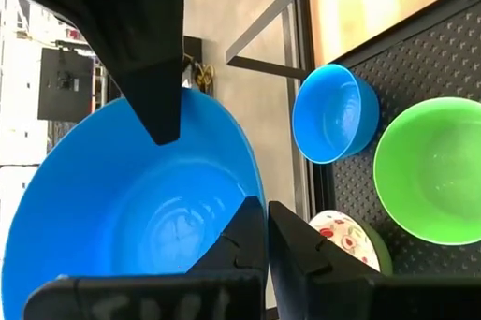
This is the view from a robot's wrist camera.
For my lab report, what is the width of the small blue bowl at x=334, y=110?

Around 11 cm, I'd say.

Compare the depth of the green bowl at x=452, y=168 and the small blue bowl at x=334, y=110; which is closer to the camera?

The green bowl is closer to the camera.

